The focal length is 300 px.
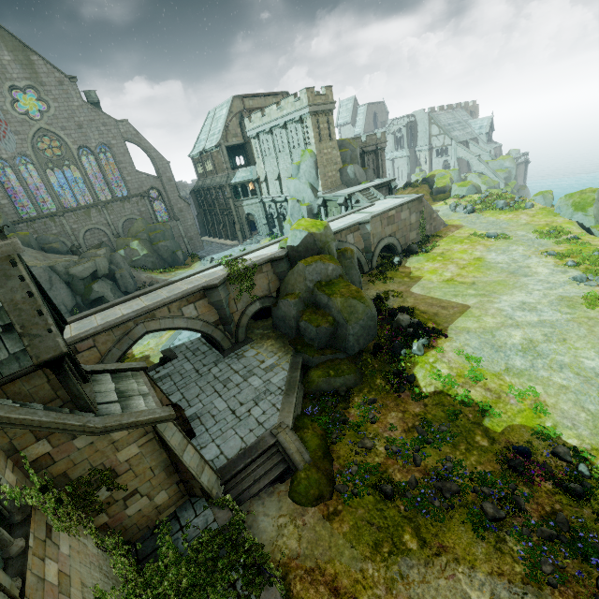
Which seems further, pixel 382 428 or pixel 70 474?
pixel 382 428

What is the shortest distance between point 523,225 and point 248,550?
1412 inches

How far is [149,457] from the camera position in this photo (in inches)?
397

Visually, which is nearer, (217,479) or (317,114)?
(217,479)

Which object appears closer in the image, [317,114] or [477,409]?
[477,409]

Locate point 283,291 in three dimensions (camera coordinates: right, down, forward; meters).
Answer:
(-1.16, -0.56, 21.22)

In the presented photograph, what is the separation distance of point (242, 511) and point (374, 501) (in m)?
4.88

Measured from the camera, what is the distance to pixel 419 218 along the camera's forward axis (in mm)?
31109

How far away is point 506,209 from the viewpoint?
114 feet

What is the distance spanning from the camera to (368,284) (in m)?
25.3

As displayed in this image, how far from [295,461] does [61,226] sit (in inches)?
1729

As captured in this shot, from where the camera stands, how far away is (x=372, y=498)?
37.0ft

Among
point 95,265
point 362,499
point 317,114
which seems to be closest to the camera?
point 362,499

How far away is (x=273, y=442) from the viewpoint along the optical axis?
13.1 metres

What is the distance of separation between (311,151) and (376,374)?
92.3ft

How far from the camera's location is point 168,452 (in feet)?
34.2

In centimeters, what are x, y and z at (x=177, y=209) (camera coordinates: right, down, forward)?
(-1937, -1432, 4750)

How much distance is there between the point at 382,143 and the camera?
43.9 meters

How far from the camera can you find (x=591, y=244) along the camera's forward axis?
918 inches

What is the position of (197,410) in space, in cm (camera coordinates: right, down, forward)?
(-538, 588, 1588)

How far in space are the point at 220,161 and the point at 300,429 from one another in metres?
44.8

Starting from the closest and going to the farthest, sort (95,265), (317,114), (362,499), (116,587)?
(116,587), (362,499), (95,265), (317,114)

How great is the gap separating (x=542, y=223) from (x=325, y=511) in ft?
111
